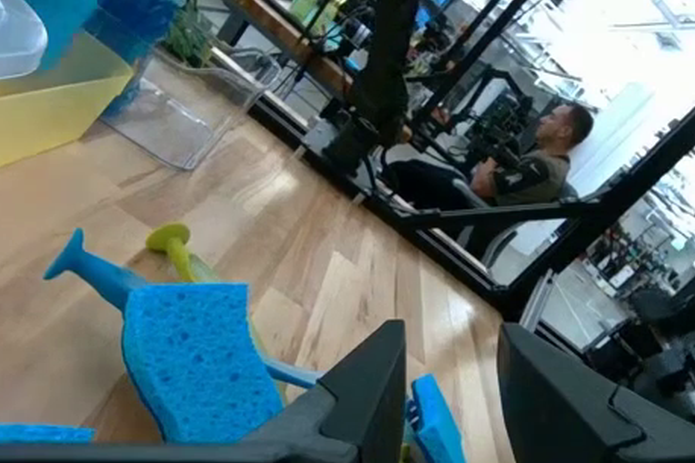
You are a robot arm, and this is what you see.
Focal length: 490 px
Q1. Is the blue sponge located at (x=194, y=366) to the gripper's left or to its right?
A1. Left

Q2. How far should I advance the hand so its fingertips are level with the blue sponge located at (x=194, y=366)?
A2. 11.6 centimeters

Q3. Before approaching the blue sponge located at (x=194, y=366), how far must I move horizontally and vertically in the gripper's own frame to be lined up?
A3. 12.2 centimeters left; 7.8 centimeters down

